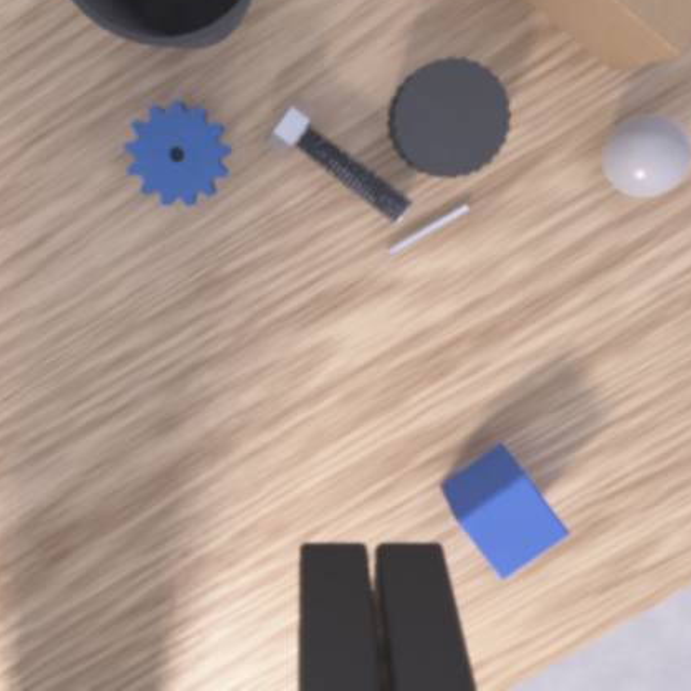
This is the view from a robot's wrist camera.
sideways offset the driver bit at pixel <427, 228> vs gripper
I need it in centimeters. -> It's 5 cm right.
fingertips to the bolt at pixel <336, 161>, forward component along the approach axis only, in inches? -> 10 in forward.
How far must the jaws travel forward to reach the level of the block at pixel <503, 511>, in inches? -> Approximately 8 in.
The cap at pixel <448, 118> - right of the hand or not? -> Yes
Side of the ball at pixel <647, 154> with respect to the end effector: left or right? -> Right, that's it.
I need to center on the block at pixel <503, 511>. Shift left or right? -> Right, that's it.
